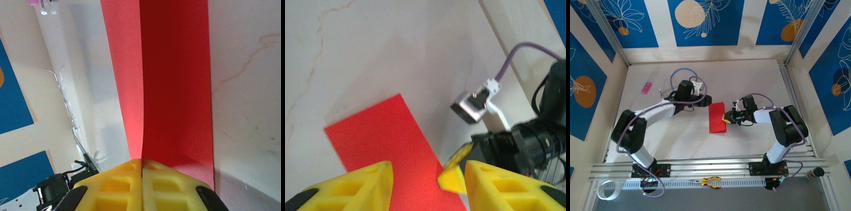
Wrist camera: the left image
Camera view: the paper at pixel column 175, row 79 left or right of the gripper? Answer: right
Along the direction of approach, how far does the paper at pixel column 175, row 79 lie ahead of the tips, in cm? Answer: approx. 1.5 cm
